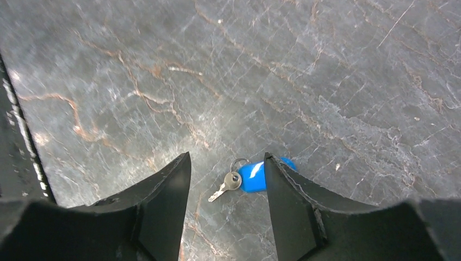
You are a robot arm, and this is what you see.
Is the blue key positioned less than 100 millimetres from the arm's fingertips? yes
